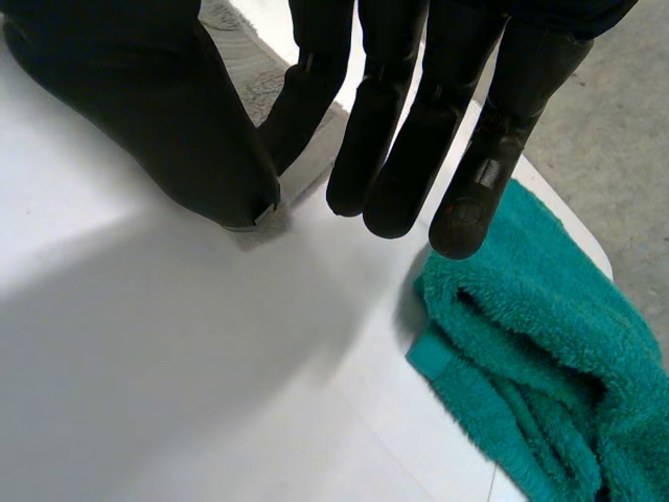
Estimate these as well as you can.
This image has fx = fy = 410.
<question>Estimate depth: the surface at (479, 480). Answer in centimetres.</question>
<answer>19.8 centimetres</answer>
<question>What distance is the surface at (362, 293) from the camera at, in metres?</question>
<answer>0.213 metres</answer>
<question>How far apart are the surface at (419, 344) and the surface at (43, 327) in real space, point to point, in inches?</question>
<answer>6.2 inches</answer>
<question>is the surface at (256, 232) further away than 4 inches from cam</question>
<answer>yes</answer>
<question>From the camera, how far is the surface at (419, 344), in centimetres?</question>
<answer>20.6 centimetres</answer>
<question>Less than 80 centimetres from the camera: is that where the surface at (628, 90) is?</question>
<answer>yes</answer>
